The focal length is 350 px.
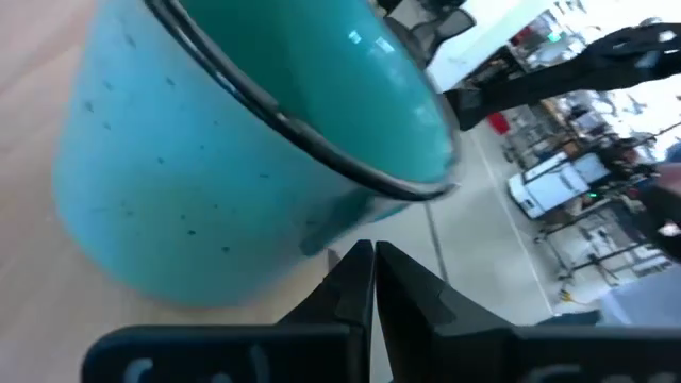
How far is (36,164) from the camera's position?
29.0 centimetres

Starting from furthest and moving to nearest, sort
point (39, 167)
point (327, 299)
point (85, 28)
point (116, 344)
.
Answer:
point (85, 28) > point (39, 167) > point (327, 299) > point (116, 344)

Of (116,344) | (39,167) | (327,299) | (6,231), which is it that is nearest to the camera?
(116,344)

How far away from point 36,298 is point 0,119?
0.163m

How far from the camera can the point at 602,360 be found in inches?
1.39

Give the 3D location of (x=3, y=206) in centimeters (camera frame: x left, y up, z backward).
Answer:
(25.6, -0.9, -25.7)

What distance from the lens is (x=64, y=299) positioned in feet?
0.824

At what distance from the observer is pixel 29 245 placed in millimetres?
255

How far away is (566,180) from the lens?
3313mm

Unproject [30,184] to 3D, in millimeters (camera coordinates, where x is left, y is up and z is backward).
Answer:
(255, 9, -277)

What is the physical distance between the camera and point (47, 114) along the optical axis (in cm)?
32.1

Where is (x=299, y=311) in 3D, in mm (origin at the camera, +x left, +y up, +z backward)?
(8, -21, -63)

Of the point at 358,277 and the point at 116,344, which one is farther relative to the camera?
the point at 358,277

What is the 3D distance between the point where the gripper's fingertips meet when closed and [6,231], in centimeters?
29.3

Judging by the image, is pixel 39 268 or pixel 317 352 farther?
pixel 39 268

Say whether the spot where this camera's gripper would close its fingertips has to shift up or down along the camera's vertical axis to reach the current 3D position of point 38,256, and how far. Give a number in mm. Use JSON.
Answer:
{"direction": "down", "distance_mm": 27}

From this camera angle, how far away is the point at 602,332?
35 mm

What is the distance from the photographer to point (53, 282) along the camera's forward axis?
252mm

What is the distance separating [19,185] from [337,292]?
32.8cm

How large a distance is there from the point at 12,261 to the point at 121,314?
8.1 cm

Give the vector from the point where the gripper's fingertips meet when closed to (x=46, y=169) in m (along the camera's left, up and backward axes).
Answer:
(0.265, 0.041, -0.183)

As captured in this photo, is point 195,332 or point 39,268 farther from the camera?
point 39,268

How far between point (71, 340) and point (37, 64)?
0.280 metres

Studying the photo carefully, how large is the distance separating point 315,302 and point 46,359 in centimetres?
26.7

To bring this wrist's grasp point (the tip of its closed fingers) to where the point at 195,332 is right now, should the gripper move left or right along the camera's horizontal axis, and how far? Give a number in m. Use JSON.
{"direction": "left", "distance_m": 0.025}

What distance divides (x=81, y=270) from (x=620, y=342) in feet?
1.101

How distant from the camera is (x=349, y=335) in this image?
0.034m
